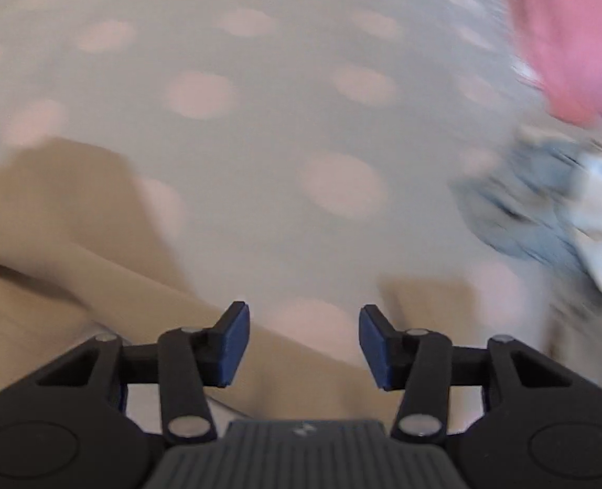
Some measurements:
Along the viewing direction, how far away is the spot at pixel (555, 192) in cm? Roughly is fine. 39
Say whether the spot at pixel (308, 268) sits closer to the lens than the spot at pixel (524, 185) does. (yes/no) Yes
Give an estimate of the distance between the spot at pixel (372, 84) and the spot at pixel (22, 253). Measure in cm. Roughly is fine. 42
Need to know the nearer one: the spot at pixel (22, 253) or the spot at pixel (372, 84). spot at pixel (22, 253)
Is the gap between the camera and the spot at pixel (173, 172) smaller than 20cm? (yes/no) No
